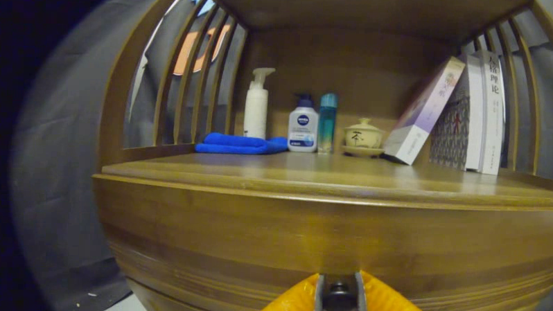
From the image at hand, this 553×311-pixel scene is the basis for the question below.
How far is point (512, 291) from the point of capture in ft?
0.234

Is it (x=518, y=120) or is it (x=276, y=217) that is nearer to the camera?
(x=276, y=217)

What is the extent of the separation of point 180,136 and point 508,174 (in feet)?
1.759

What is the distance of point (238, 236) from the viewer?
138mm

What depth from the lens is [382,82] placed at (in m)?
0.434

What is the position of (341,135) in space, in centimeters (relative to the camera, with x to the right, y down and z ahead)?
(13.7, -5.1, 46.1)

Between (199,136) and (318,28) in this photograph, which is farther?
(318,28)

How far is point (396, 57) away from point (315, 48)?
189 millimetres

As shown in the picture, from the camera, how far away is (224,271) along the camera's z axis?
5.74 inches

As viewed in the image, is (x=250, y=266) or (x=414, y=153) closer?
(x=250, y=266)

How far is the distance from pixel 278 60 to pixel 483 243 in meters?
0.548

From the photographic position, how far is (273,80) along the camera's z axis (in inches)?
19.88

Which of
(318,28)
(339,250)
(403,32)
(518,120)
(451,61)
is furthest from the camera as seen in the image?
(318,28)

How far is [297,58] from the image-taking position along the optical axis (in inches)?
19.18

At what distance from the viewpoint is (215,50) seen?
1.375 ft

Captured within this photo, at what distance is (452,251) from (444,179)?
0.088m

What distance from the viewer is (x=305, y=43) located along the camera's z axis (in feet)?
1.575

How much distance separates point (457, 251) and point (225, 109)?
51.3 centimetres

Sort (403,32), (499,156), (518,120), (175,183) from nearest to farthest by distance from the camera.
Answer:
1. (175,183)
2. (518,120)
3. (499,156)
4. (403,32)

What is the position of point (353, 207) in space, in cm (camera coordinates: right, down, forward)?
(4.2, 3.3, 11.5)

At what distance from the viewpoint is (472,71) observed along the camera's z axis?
240 mm

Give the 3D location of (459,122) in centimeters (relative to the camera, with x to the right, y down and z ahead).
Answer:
(29.9, -8.1, 28.3)

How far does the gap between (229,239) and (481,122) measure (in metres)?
0.388
